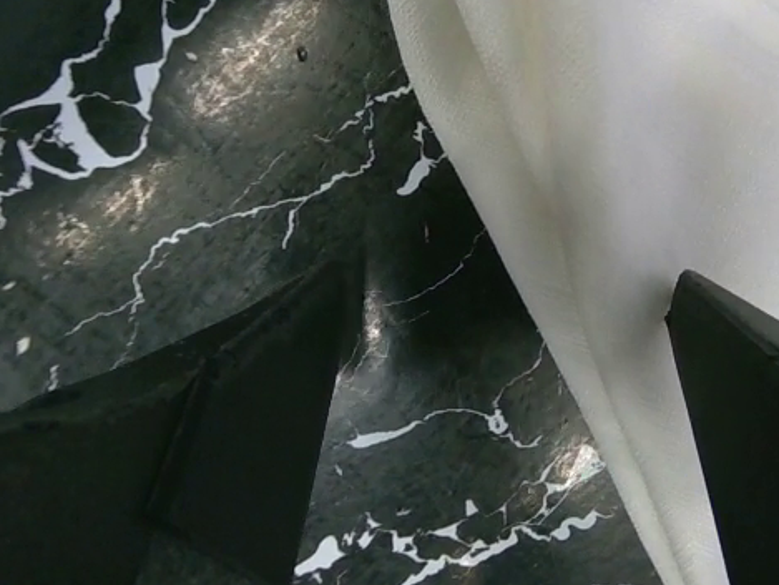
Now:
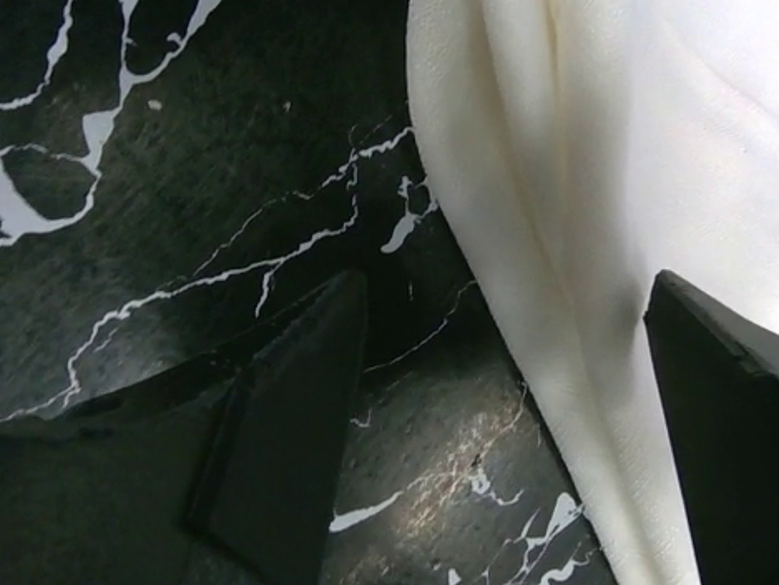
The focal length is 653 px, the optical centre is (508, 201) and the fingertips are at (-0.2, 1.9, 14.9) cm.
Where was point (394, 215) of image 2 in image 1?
[409, 159]
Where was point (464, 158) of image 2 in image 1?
[460, 109]
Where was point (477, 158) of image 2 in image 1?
[473, 109]
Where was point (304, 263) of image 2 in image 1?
[325, 202]
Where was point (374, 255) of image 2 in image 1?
[390, 197]
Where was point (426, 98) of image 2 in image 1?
[411, 45]
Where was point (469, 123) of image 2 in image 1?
[458, 72]
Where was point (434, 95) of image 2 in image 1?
[417, 42]
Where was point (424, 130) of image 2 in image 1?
[417, 80]
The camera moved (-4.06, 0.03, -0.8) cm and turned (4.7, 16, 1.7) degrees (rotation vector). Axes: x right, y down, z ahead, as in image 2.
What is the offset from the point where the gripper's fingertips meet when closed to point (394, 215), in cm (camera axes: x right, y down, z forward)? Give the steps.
In image 1: (409, 159)
Lens distortion: small
With the camera's turn undone = (409, 159) rotated by (-4.7, -16, -1.7) degrees = (209, 218)
Parallax in x = 209 - 394 = -185 px
Pixels from centre = 209 - 508 = -299 px
Depth = (focal length * move right - pixels from centre * move ahead) / parallax = (653 * (-4.06) - (-299) * (-0.8)) / (-185) = (-2651.18 - 239.2) / (-185) = -2890.38 / (-185) = 15.6 cm
Right of the camera = (x - centre x) * depth / focal length = (394 - 508) * 15.6 / 653 = -2.7 cm
Down from the camera = (y - centre y) * depth / focal length = (215 - 201) * 15.6 / 653 = 0.3 cm
From the fingertips = (right, down, depth) - fingertips = (-2.7, 0.3, 15.6) - (-0.2, 1.9, 14.9) = (-2.5, -1.6, 0.7) cm
Between the fingers? no
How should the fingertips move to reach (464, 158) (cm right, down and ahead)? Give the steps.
In image 1: (460, 109)
Lens distortion: small
With the camera's turn undone = (460, 109) rotated by (-4.7, -16, -1.7) degrees = (267, 164)
Parallax in x = 267 - 464 = -197 px
Pixels from centre = 267 - 508 = -241 px
Depth = (focal length * move right - pixels from centre * move ahead) / parallax = (653 * (-4.06) - (-241) * (-0.8)) / (-197) = (-2651.18 - 192.8) / (-197) = -2843.98 / (-197) = 14.4 cm
Right of the camera = (x - centre x) * depth / focal length = (464 - 508) * 14.4 / 653 = -1.0 cm
Down from the camera = (y - centre y) * depth / focal length = (158 - 201) * 14.4 / 653 = -0.9 cm
From the fingertips = (right, down, depth) - fingertips = (-1.0, -0.9, 14.4) - (-0.2, 1.9, 14.9) = (-0.8, -2.8, -0.5) cm
Between the fingers? no
